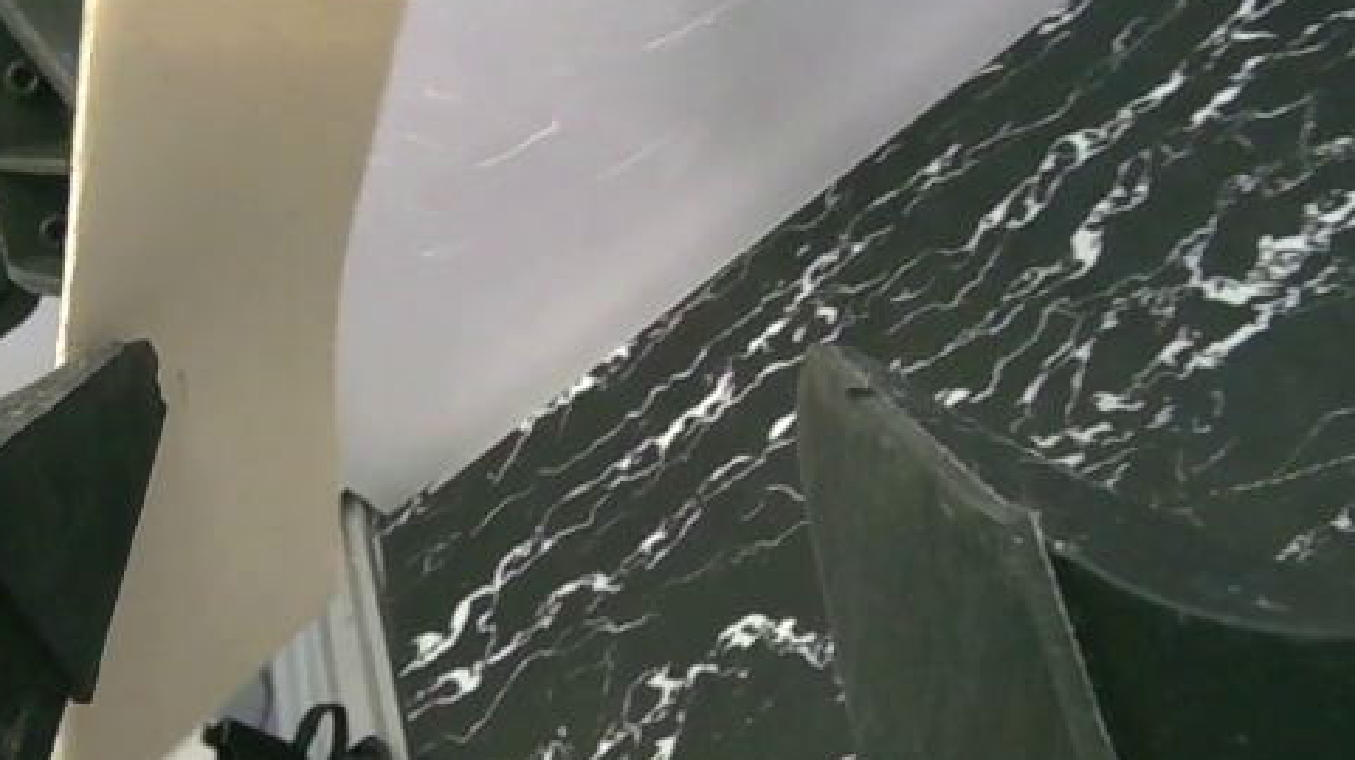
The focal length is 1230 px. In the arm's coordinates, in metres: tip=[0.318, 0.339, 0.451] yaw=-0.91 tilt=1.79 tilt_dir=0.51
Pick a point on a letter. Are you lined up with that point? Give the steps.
Letter: pixel (232, 240)
Spot straight below the gripper: below the picture
Error right in the picture ≈ -0.019 m
Error up in the picture ≈ 0.013 m
Picture right, in the arm's axes = (cos(yaw), sin(yaw)) = (cos(-0.91), sin(-0.91)) = (0.614, -0.790)
Picture up, in the arm's axes = (-sin(yaw), cos(yaw)) = (0.790, 0.614)
Move = error right · picture right + error up · picture up = -0.019 · (0.614, -0.790) + 0.013 · (0.790, 0.614) = (-0.001, 0.023) m
Goal = tip + move = (0.318, 0.339) + (-0.001, 0.023) = (0.317, 0.362) m
Distance to move = √((-0.001)² + 0.023²) = 0.023 m
Lined up (within 0.02 m)? 0.023 ≥ 0.02, so no
